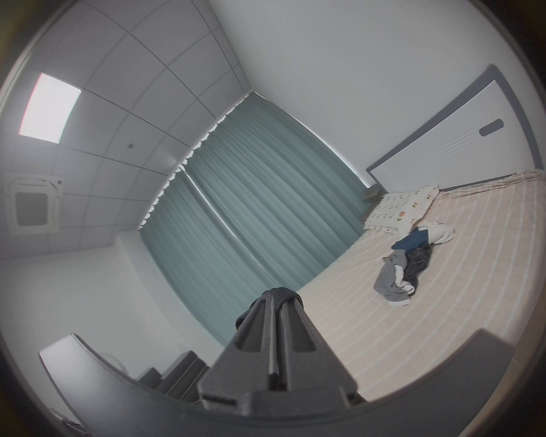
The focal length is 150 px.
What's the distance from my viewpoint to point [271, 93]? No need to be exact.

Around 162 centimetres.

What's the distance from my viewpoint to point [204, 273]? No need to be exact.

Around 207 centimetres.

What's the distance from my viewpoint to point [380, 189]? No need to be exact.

Around 137 centimetres.

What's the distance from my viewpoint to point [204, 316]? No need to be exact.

Around 210 centimetres.

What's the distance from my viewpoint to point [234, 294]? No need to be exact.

Around 199 centimetres.

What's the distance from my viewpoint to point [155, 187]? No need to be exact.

Around 208 centimetres.

